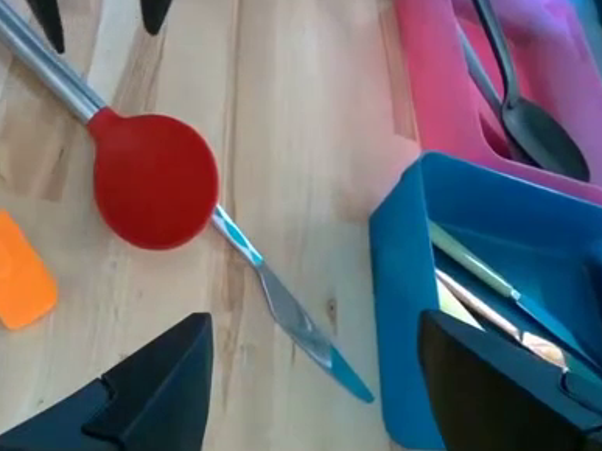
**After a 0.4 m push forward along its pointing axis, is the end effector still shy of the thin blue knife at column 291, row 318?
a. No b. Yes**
a

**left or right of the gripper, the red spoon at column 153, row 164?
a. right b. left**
b

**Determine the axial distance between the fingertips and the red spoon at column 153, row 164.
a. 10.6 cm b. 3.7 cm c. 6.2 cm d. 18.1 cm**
d

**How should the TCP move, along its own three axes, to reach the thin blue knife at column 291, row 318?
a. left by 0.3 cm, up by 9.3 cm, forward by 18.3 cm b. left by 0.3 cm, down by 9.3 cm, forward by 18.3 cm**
b

